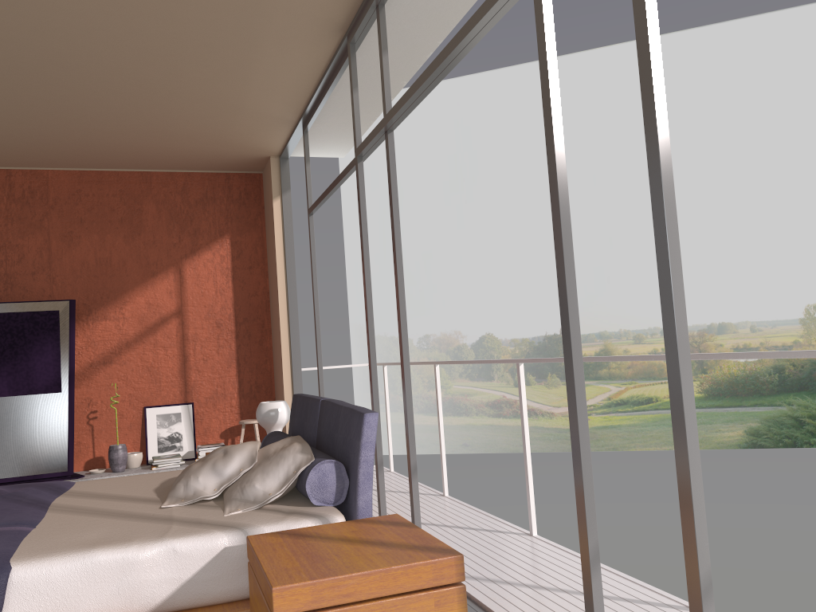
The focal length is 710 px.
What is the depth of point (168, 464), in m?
6.541
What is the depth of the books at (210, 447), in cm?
666.0
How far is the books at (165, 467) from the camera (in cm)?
653.6
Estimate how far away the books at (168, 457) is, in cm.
654.4
